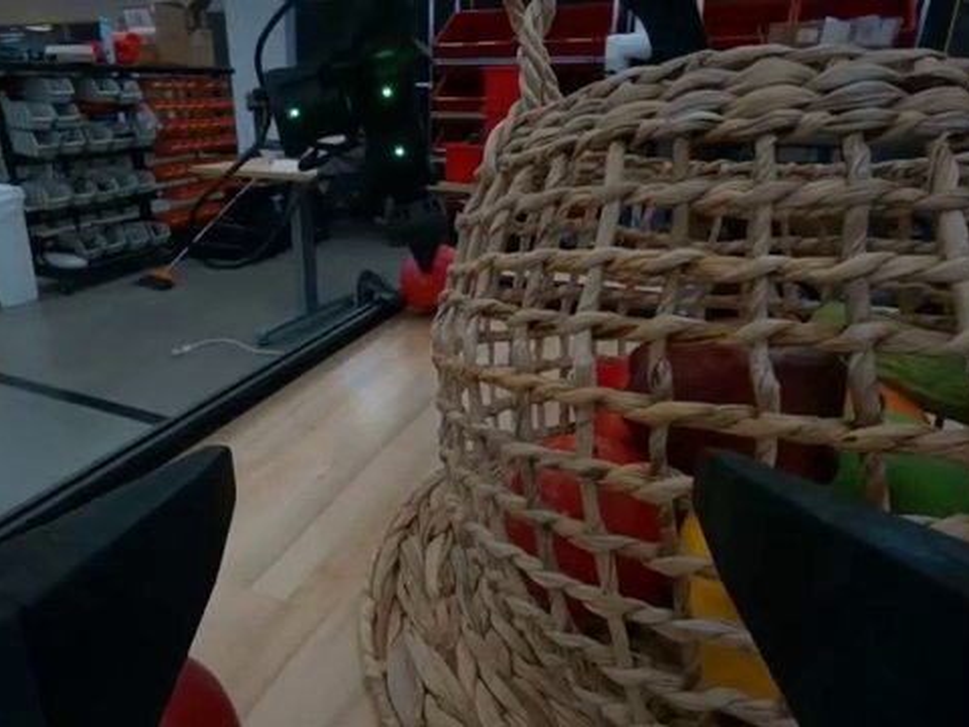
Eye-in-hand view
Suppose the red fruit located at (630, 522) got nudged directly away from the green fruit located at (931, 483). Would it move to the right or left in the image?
left
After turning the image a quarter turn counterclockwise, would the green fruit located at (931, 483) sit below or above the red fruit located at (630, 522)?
above
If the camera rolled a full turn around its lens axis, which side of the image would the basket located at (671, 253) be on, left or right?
right
